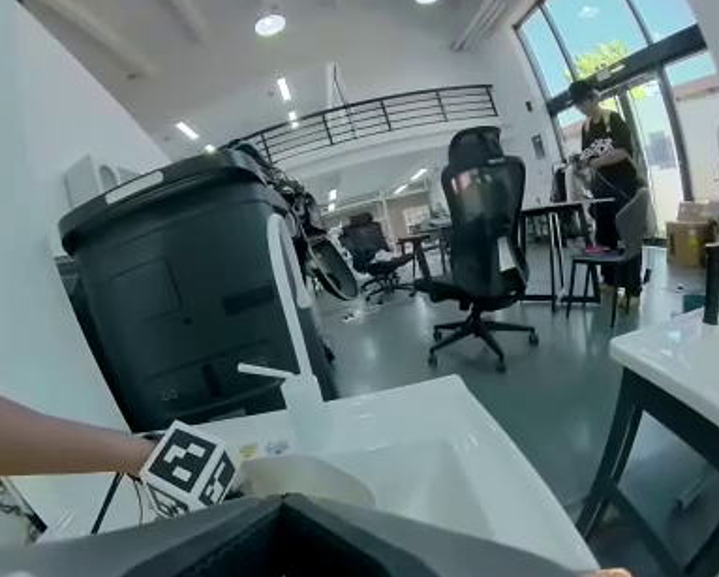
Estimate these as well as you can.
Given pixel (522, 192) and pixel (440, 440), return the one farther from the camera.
It's pixel (522, 192).
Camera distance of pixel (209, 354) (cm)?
That's 56.0 cm.
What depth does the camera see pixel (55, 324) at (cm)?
It's roughly 35.7 cm from the lens.
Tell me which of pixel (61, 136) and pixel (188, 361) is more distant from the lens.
pixel (61, 136)
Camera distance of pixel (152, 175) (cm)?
45.5 cm.
